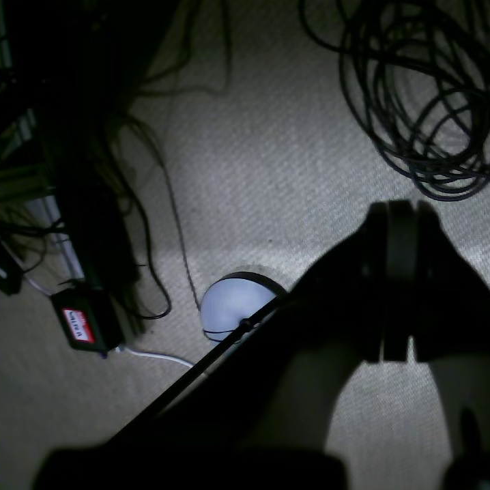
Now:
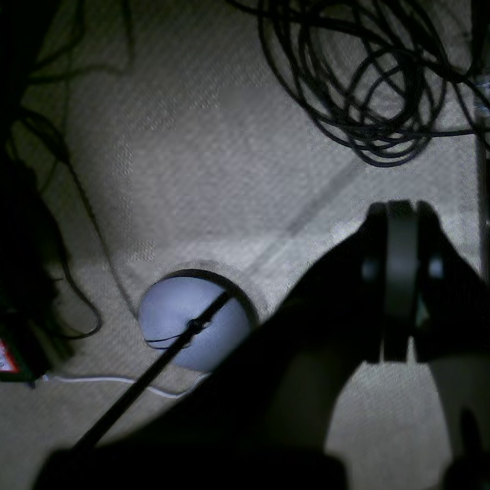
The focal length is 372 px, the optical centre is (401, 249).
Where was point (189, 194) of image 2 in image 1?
[258, 205]
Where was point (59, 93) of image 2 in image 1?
[164, 107]
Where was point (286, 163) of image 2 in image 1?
[348, 187]
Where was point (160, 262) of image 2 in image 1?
[225, 262]
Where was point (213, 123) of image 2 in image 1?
[288, 144]
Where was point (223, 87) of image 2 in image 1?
[300, 112]
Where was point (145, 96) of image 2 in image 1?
[233, 115]
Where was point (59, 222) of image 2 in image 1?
[149, 216]
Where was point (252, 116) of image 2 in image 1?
[322, 141]
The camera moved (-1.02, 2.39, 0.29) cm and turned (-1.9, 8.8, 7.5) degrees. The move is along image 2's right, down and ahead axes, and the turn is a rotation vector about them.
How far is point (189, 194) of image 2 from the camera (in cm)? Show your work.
Match in image 1: (258, 205)
Lens distortion: small
With the camera's turn undone = (258, 205) rotated by (1.9, -8.8, -7.5) degrees = (181, 213)
Shift in y = 213 - 194 = 19 px
Pixels from centre = 213 - 249 = -36 px
Depth = (focal length * move down - pixels from centre * move ahead) / shift = (372 * 2.39 - (-36) * 0.29) / 19 = (889.08 - (-10.44)) / 19 = 899.52 / 19 = 47.3 cm
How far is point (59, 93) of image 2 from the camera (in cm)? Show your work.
Match in image 1: (164, 107)
Lens distortion: too large to triangulate
Depth ≈ 41.6 cm
